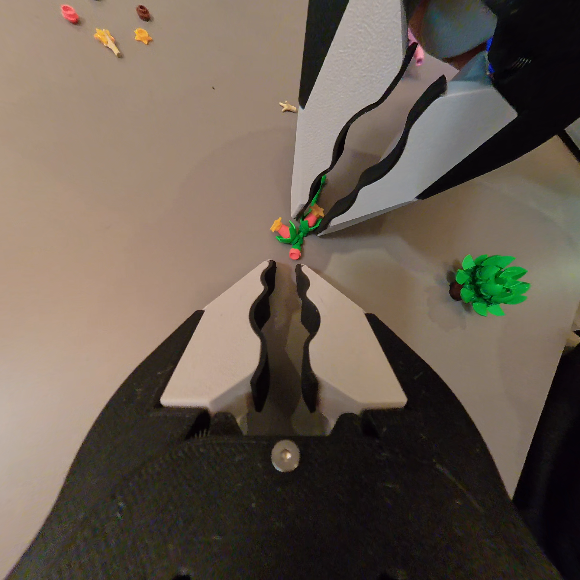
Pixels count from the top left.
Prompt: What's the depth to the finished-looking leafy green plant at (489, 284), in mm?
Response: 163 mm.

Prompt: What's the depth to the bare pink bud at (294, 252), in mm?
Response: 154 mm.

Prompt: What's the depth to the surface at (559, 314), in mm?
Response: 243 mm.

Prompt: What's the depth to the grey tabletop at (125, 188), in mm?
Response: 136 mm.

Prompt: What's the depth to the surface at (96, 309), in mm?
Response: 119 mm.

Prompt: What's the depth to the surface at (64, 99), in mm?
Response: 136 mm.

